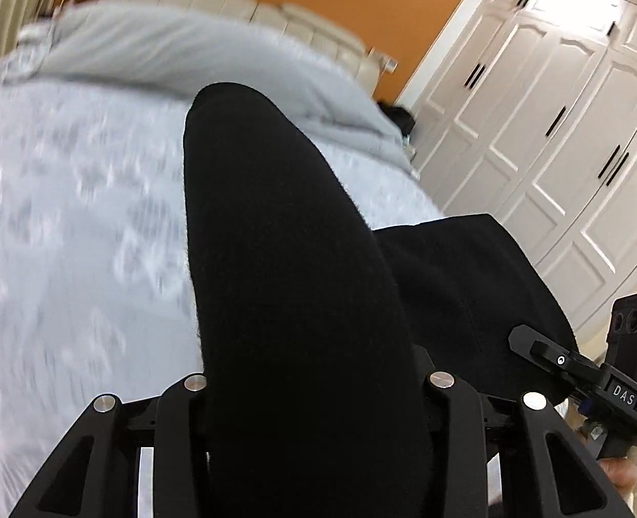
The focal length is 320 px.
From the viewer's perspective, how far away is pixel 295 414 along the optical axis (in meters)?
0.064

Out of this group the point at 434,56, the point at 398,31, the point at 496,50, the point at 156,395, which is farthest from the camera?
the point at 434,56

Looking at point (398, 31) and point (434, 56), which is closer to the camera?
point (398, 31)

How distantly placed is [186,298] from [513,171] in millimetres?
1772

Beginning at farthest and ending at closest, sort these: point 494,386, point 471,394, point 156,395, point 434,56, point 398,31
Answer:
point 434,56
point 398,31
point 156,395
point 494,386
point 471,394

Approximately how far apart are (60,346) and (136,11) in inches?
36.91

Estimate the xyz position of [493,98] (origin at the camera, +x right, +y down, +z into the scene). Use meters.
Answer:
(1.136, -1.024, 1.637)

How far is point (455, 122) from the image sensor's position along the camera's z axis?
6.303 ft

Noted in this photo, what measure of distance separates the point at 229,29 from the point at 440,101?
1823mm

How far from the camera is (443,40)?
1.916 meters

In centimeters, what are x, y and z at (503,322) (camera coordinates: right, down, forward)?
(12.0, 4.3, 18.0)

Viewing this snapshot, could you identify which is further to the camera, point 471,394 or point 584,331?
point 584,331

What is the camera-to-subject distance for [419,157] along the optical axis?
2198mm

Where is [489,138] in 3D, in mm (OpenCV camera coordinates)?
(1060, -729, 1656)

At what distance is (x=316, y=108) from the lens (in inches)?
42.52

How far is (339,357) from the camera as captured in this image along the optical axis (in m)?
0.073

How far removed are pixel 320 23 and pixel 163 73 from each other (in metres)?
1.299

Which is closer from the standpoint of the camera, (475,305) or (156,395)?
(475,305)

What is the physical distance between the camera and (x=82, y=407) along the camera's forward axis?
0.214 metres

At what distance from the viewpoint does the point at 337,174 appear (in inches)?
37.91

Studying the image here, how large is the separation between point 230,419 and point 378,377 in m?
0.036

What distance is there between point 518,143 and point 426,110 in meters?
0.920

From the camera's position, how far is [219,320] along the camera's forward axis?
0.264 feet
